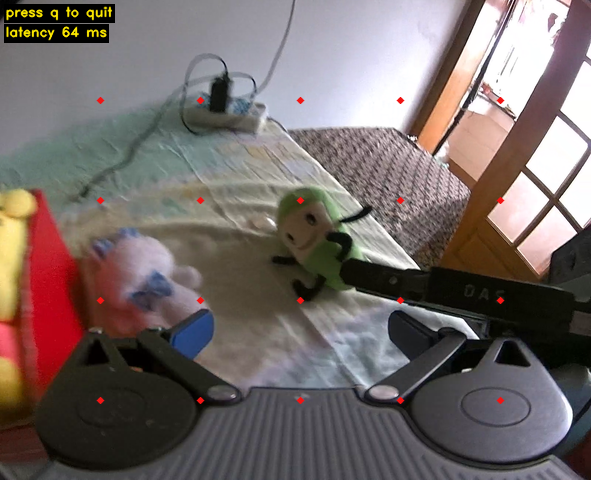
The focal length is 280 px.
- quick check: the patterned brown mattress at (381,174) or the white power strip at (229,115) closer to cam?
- the white power strip
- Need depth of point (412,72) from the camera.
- approximately 35.0 inches
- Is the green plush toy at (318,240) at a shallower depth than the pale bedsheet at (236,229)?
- yes
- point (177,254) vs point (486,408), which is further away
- point (177,254)
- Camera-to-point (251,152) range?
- approximately 18.0 inches
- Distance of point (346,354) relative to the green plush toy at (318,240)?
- approximately 4.8 inches
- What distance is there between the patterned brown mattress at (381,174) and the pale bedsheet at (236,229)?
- approximately 22.8 inches
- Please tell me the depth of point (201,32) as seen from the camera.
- approximately 16.7 inches
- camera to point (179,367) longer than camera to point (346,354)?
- no
